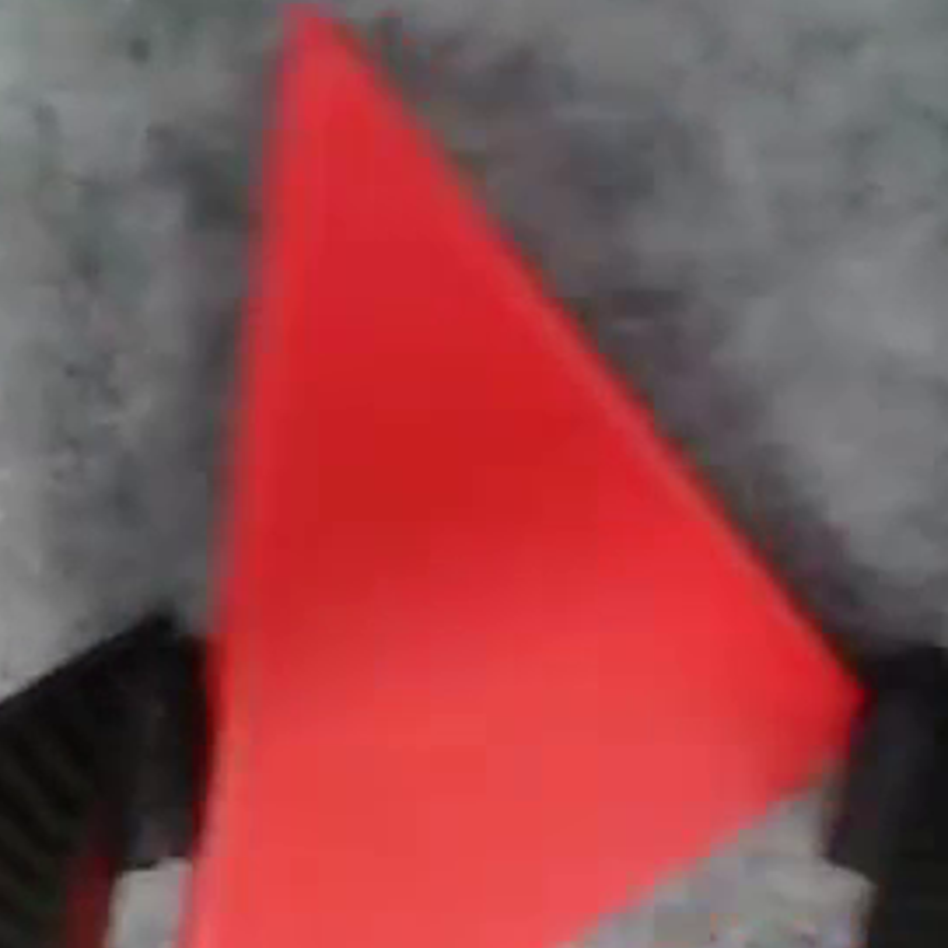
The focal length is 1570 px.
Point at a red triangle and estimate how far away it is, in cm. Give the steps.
Position in the image: (515, 680)
Endpoints: (225, 597), (833, 663)
Span in pixels = sqrt((833 - 225)^2 + (663 - 597)^2) = 612 px
Physical span ≈ 4.4 cm
Distance = focal length * physical span / span in pixels = 1570 * 4.4 / 612 = 11.3 cm
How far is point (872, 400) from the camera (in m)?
0.10
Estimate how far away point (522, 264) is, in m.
0.10
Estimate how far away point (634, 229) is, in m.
0.10
